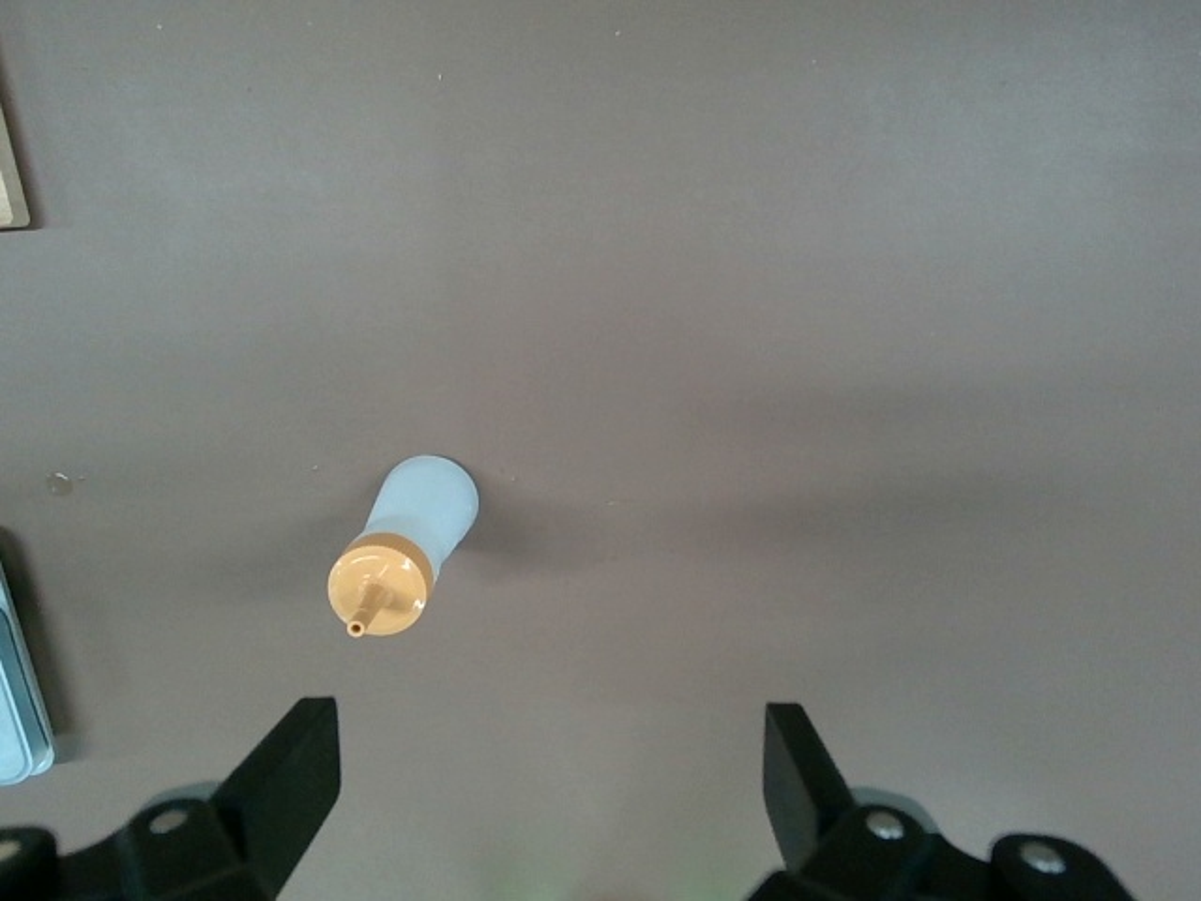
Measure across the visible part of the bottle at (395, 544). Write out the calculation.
True size ≈ 4.9 cm
Opposite edges: (365, 526), (440, 571)
Apparent size = √((440 − 365)² + (571 − 526)²) = 87 px
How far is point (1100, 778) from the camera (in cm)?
63.1
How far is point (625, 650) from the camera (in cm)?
57.9
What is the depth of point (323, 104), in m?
0.468
